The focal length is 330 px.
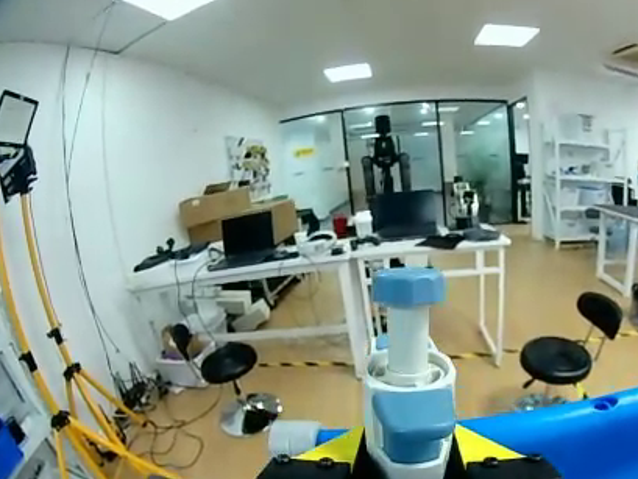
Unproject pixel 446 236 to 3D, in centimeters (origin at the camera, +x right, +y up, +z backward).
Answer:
(66.3, 2.8, -164.7)

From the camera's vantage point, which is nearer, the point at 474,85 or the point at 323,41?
the point at 323,41

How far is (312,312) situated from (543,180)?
3486 millimetres

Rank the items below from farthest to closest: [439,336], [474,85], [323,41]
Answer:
[474,85]
[323,41]
[439,336]

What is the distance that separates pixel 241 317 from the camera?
272.8 cm

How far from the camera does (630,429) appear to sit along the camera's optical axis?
79 millimetres

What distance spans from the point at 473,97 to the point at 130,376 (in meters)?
5.853

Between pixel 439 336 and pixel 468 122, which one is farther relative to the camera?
pixel 468 122

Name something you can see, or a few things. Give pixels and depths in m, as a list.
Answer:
- pipette (409, 381): 0.076 m

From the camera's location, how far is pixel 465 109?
4947 mm

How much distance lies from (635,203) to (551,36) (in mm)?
2718

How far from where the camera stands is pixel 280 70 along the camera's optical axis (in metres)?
3.866

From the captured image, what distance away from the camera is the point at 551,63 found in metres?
3.135

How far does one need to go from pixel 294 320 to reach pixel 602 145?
438.1 centimetres

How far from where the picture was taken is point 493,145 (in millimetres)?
4930

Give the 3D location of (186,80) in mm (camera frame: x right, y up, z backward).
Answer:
(-1513, 1738, -3089)

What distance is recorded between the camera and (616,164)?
3.115 m

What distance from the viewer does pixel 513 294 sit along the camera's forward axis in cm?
243.3
